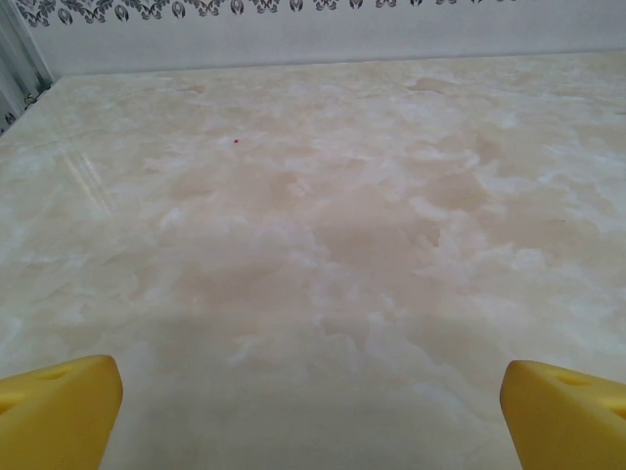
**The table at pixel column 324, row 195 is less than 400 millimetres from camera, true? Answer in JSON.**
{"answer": true}

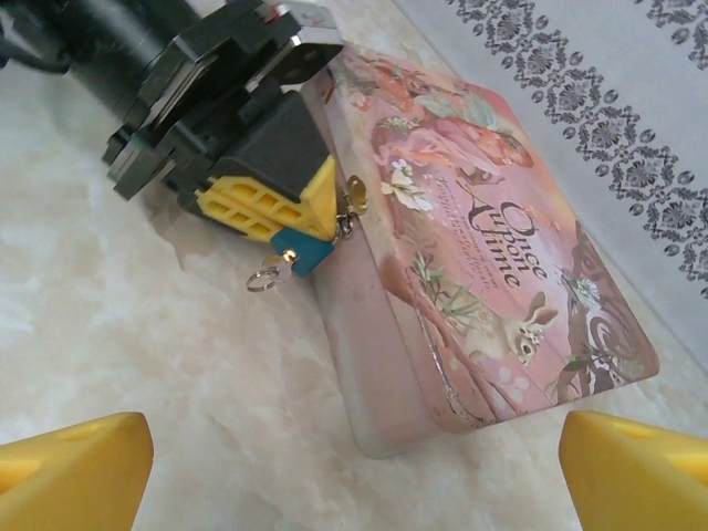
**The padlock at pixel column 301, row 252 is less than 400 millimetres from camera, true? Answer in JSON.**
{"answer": true}

